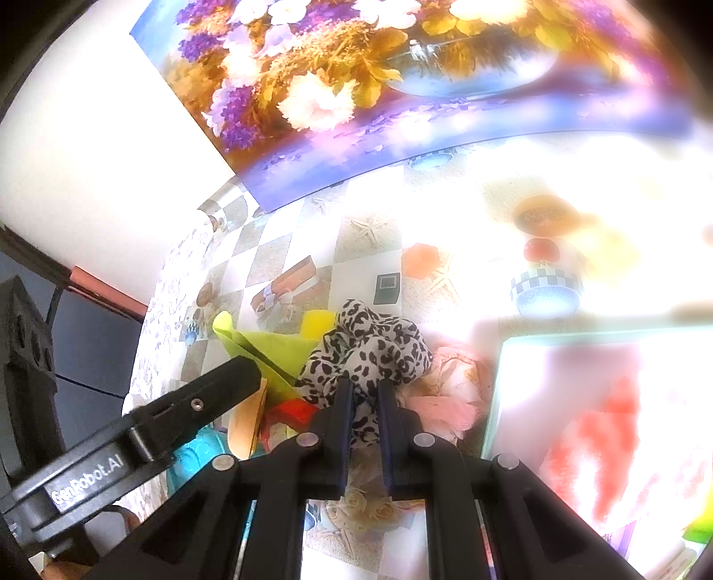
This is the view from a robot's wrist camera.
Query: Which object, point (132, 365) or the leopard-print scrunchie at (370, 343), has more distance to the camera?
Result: point (132, 365)
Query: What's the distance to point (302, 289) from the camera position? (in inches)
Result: 10.1 inches
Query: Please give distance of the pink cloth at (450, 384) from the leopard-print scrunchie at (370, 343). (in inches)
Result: 2.1 inches
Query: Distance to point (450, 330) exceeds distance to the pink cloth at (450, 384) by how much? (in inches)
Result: 1.1 inches
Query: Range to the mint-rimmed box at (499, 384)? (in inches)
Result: 4.8 inches
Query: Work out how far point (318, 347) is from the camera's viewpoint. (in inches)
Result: 5.8 inches
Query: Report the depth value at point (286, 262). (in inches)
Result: 11.2 inches
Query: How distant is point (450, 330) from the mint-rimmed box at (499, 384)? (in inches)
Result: 2.2 inches
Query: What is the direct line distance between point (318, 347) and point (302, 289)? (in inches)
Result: 4.8 inches
